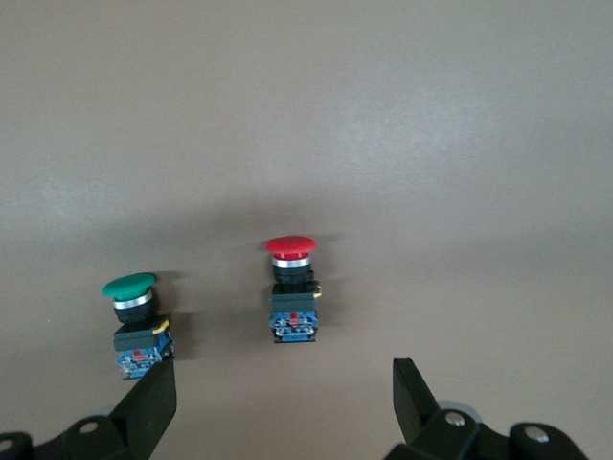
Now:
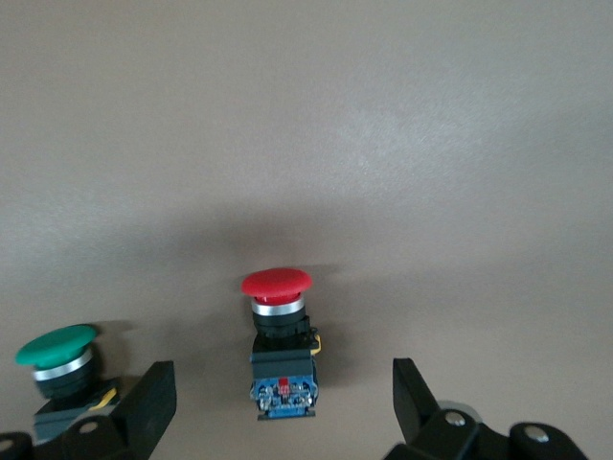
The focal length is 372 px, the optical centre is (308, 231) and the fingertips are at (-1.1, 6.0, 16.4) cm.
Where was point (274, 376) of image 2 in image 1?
[287, 311]
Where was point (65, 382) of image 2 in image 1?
[135, 312]
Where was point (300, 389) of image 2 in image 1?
[305, 321]
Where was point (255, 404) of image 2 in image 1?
[272, 332]
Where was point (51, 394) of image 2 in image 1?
[125, 319]
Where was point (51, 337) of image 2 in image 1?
[124, 280]
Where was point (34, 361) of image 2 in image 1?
[114, 294]
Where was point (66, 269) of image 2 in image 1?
[132, 232]
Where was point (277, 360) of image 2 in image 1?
[289, 300]
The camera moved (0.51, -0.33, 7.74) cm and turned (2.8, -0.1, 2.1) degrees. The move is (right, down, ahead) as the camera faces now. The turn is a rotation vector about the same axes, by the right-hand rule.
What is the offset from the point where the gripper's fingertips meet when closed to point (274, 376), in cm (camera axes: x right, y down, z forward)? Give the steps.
In image 1: (287, 311)
Lens distortion: small
With the camera's turn undone = (287, 311) rotated by (-2.8, 0.1, -2.1) degrees = (291, 331)
Shift in y = 331 - 376 = -45 px
Pixels from centre = 331 - 231 = 100 px
Depth = (focal length × move down - pixels from centre × move ahead) / shift = (372 × (-0.33) - 100 × 7.74) / (-45) = (-122.76 - 774) / (-45) = -896.76 / (-45) = 19.9 cm
Right of the camera = (x - centre x) × depth / focal length = (274 - 308) × 19.9 / 372 = -1.8 cm
Down from the camera = (y - centre y) × depth / focal length = (376 - 231) × 19.9 / 372 = 7.8 cm
Offset = (right, down, depth) - fingertips = (-1.8, 7.8, 19.9) - (-1.1, 6.0, 16.4) = (-0.7, 1.8, 3.5) cm
Between the fingers? no
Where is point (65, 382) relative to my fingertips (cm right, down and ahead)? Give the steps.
In image 1: (135, 312)
Lens distortion: small
With the camera's turn undone = (135, 312) rotated by (-2.8, 0.1, -2.1) degrees = (137, 338)
Shift in x = 137 - 65 = 72 px
Pixels from centre = 137 - 308 = -171 px
Depth = (focal length × move right - pixels from centre × move ahead) / shift = (372 × 0.51 - (-171) × 7.74) / 72 = (189.72 - (-1323.54)) / 72 = 1513.26 / 72 = 21.0 cm
Right of the camera ≈ -13.9 cm
Down from the camera ≈ 8.7 cm
Offset = (right, down, depth) - fingertips = (-13.9, 8.7, 21.0) - (-1.1, 6.0, 16.4) = (-12.8, 2.7, 4.6) cm
Between the fingers? no
